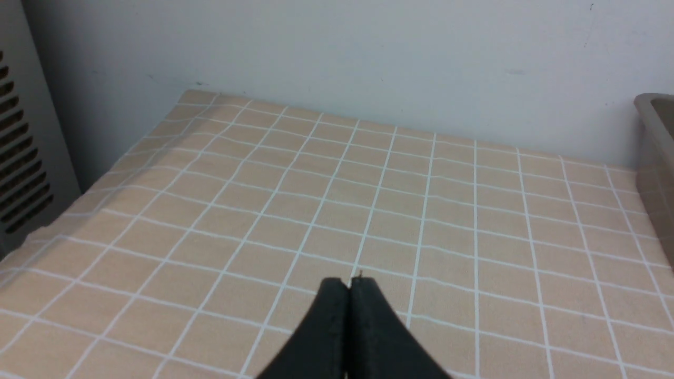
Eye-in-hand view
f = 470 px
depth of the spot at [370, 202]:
18 inches
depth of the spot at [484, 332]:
13 inches
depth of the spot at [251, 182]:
18 inches
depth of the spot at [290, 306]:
13 inches
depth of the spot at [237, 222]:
16 inches
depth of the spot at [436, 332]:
13 inches
